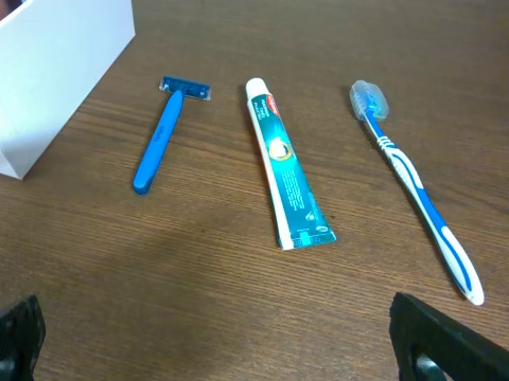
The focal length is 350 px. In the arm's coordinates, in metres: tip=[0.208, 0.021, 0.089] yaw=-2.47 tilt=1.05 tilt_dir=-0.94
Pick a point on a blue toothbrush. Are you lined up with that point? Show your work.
Blue toothbrush: at (371, 106)
Going straight down, the gripper lands at: (196, 369)
Gap right in the image ≈ 0.139 m
Gap up in the image ≈ 0.195 m
Image right, in the arm's axes = (cos(yaw), sin(yaw)) = (cos(-2.47), sin(-2.47)) = (-0.783, -0.622)
Image up, in the arm's axes = (-sin(yaw), cos(yaw)) = (0.622, -0.783)
Move = gap right × image right + gap up × image up = 0.139 × (-0.783, -0.622) + 0.195 × (0.622, -0.783) = (0.012, -0.239) m
Target = tip + move = (0.208, 0.021) + (0.012, -0.239) = (0.220, -0.218) m
Length of the move = √(0.012² + (-0.239)²) = 0.239 m
Lined up (within 0.02 m)? 0.239 ≥ 0.02, so no
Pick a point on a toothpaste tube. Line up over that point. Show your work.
Toothpaste tube: at (304, 231)
Going straight down, the gripper lands at: (196, 369)
Gap right in the image ≈ 0.067 m
Gap up in the image ≈ 0.077 m
Image right, in the arm's axes = (cos(yaw), sin(yaw)) = (cos(-2.47), sin(-2.47)) = (-0.783, -0.622)
Image up, in the arm's axes = (-sin(yaw), cos(yaw)) = (0.622, -0.783)
Move = gap right × image right + gap up × image up = 0.067 × (-0.783, -0.622) + 0.077 × (0.622, -0.783) = (-0.005, -0.102) m
Target = tip + move = (0.208, 0.021) + (-0.005, -0.102) = (0.203, -0.081) m
Length of the move = √((-0.005)² + (-0.102)²) = 0.102 m
Already lined up (within 0.02 m)? 0.102 ≥ 0.02, so no
